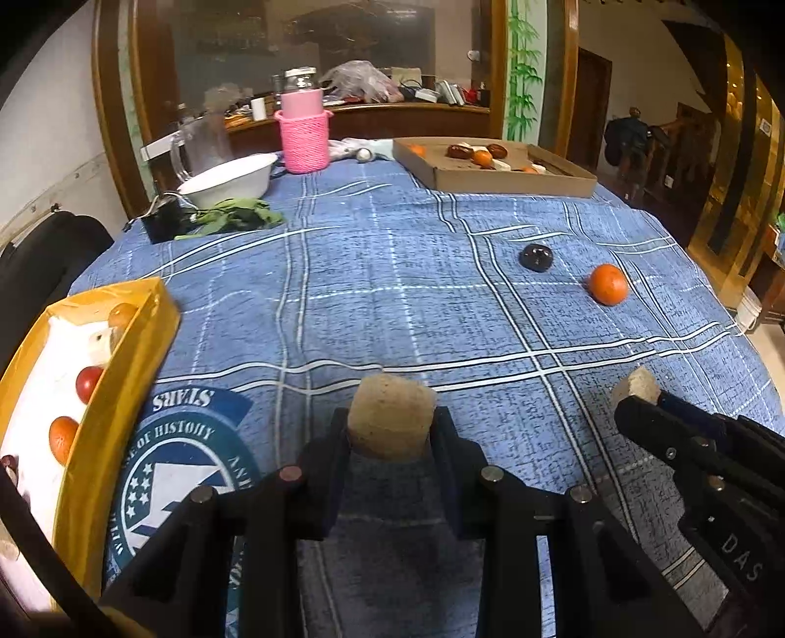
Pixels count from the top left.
In the image, to move the tan sponge block seen at (391, 414) to the pink knitted cup, is the direction down or up?
[a] down
[b] up
Answer: b
If the robot picked up the pink knitted cup, which horizontal direction would it need to carry it to reach the dark round fruit seen at (536, 255)?
[a] left
[b] right
Answer: b
Where is the tan sponge block seen at (391, 414) relative to the dark round fruit seen at (536, 255) in the image, left or right?
[a] right
[b] left
Answer: b
